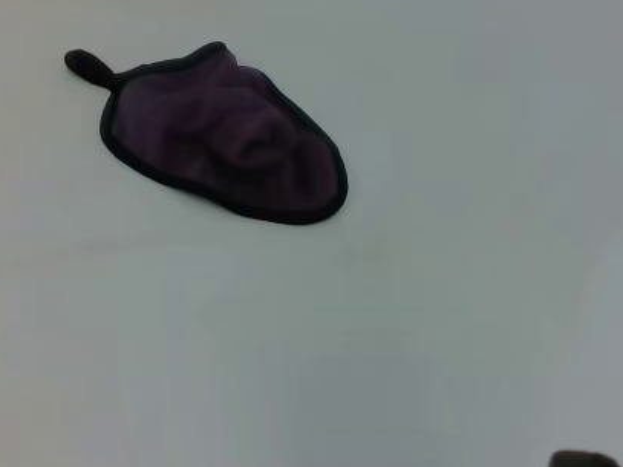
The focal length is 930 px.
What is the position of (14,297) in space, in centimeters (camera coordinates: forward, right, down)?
(54.4, -17.3, 3.8)

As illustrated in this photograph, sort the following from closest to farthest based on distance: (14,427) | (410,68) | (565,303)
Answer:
(14,427)
(565,303)
(410,68)

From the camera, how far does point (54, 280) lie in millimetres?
552

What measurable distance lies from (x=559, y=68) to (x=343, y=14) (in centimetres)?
16.0

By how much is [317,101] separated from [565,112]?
0.170m

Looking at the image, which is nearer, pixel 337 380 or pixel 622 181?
pixel 337 380

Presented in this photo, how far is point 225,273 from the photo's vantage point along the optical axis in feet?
1.834

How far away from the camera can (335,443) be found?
0.499m

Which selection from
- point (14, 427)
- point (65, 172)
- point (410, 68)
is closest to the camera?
point (14, 427)

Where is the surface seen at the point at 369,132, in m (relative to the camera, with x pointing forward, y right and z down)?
(0.627, 0.039, -0.068)

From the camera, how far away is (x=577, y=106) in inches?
25.51

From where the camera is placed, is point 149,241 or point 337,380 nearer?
point 337,380

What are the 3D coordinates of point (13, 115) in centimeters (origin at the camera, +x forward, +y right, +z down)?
(62.4, -19.8, -7.8)

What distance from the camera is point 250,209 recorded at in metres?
0.580

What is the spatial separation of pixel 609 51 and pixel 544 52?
48 mm

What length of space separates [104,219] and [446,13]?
30.0cm

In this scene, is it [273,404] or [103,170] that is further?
[103,170]

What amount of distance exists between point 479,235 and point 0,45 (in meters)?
0.358

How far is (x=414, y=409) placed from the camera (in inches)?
20.20

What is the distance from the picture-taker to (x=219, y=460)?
1.614ft

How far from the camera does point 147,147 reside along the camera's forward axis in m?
0.602

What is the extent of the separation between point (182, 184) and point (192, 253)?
51mm

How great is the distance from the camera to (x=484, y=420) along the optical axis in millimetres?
511
